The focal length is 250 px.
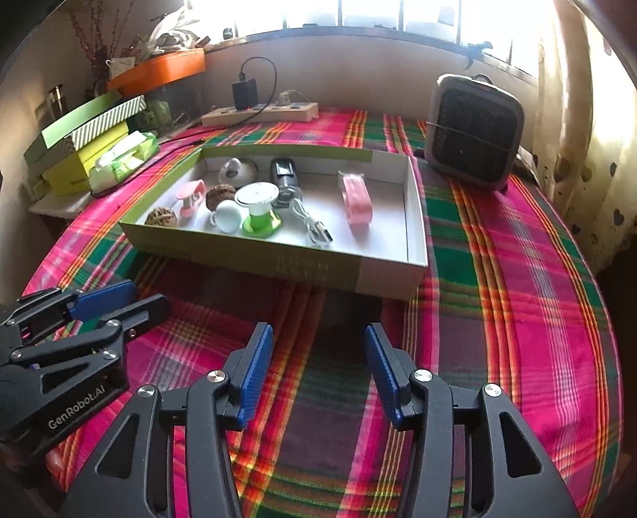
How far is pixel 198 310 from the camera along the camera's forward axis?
150mm

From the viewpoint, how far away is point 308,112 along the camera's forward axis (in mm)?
397

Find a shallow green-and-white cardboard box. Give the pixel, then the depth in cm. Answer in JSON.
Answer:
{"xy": [278, 259], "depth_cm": 14.4}

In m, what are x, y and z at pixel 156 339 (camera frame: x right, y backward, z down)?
(-0.108, -0.134, 0.049)

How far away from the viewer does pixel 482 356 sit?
0.122 m

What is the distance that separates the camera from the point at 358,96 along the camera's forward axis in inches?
18.60

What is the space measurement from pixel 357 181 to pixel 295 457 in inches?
7.90

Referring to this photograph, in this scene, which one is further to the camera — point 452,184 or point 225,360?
point 452,184

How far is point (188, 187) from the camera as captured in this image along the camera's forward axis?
0.208 m

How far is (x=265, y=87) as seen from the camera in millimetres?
496

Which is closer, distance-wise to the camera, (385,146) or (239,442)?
(239,442)

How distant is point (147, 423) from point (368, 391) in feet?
0.345

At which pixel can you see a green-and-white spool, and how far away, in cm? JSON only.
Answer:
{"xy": [261, 209], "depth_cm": 17.7}

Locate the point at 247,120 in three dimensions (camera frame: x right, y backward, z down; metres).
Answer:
(-0.140, -0.414, -0.295)

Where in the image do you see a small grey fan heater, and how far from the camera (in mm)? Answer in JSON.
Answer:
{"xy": [473, 132], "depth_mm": 203}

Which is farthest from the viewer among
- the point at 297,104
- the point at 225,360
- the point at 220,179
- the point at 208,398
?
the point at 297,104

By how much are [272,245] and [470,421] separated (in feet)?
0.418

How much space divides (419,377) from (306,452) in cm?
7.0

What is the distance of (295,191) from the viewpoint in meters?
0.202

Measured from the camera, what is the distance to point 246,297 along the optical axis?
0.156m
